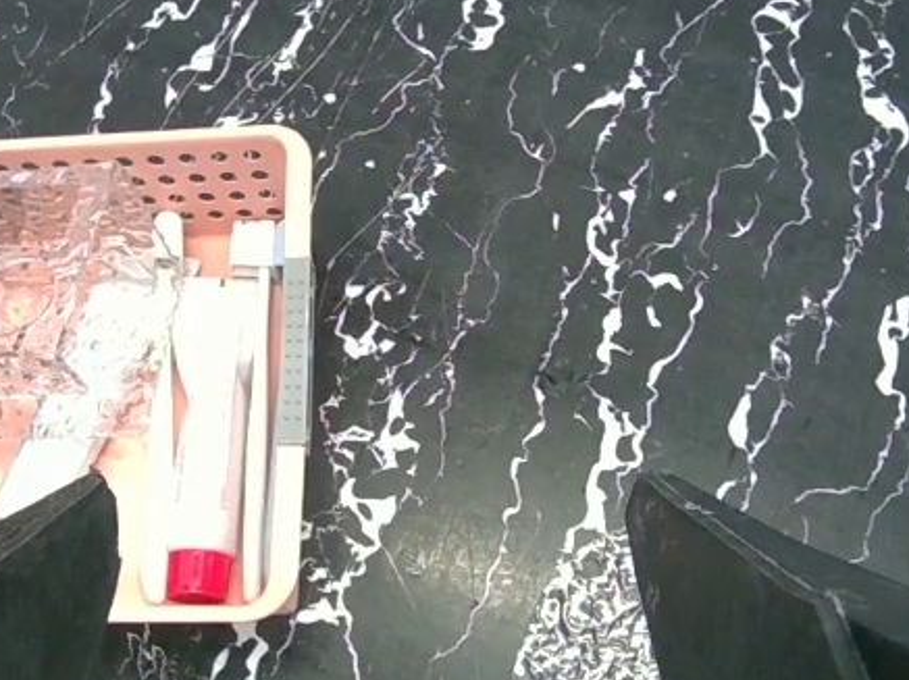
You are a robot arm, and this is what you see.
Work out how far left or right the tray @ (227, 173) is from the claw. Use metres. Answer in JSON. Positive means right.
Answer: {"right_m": -0.062}
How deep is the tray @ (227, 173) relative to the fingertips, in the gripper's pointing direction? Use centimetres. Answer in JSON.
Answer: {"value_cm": 25.7}
